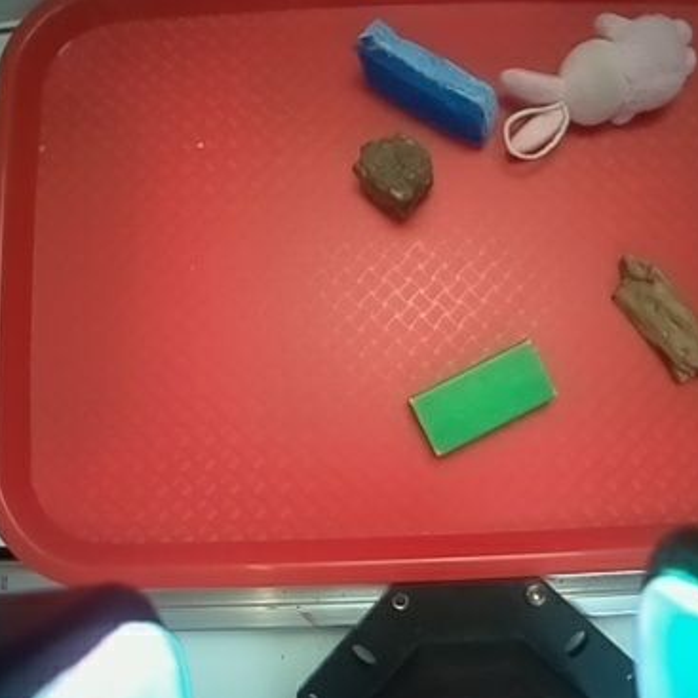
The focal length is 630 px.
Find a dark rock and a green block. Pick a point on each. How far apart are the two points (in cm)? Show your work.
Dark rock: at (394, 175), depth ≈ 27.8 cm
Green block: at (485, 398), depth ≈ 28.8 cm
Difference across the image ≈ 10.7 cm
Depth difference = 28.8 - 27.8 = 1.0 cm
Distance = sqrt(difference across the image^2 + depth difference^2) = sqrt(10.7^2 + 1.0^2) = 10.7 cm
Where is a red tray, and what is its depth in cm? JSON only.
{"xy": [223, 508], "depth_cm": 28.9}
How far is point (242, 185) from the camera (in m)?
0.301
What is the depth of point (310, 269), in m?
0.299
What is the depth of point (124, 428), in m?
0.291
